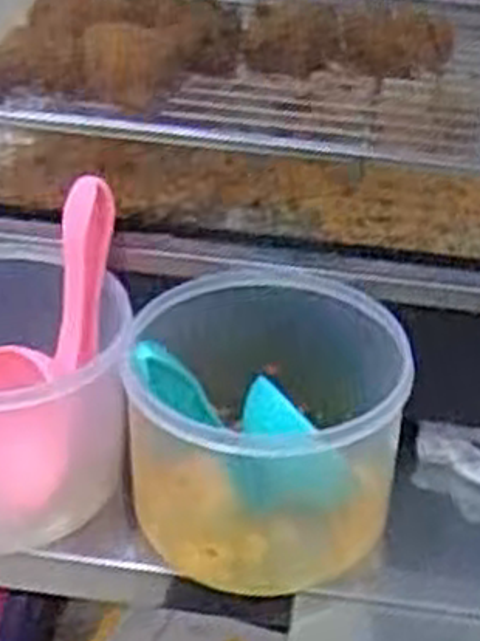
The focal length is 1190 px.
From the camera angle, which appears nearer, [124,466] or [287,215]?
[124,466]

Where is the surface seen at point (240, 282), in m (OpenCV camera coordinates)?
(0.001, -0.025, 0.765)

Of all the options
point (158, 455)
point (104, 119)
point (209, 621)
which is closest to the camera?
point (158, 455)

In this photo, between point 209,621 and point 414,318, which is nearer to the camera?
point 414,318

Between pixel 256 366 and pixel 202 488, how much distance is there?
9.1 cm

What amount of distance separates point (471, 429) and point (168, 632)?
386 millimetres

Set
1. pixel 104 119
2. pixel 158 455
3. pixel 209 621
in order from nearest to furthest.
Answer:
pixel 158 455 → pixel 104 119 → pixel 209 621

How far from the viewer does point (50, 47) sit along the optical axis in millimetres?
816

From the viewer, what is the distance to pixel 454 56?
33.95 inches

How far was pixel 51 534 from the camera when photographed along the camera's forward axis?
74.9 centimetres

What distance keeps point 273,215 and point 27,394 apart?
231 millimetres

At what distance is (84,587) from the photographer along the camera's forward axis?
2.512 ft

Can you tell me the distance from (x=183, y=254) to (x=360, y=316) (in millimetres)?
121

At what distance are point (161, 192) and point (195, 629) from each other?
0.417m

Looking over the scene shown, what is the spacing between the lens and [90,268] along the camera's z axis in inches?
30.63

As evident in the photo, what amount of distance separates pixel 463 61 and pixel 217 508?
37.5 cm

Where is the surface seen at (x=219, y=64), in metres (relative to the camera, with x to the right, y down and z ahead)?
(-0.015, -0.185, 0.848)

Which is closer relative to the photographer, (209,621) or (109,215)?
(109,215)

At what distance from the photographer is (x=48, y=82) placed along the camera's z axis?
0.816m

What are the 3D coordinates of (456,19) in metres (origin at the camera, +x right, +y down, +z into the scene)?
(0.159, -0.221, 0.855)

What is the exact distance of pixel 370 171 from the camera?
83.8cm

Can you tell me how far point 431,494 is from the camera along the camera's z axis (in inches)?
31.66

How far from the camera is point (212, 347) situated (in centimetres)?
77.2
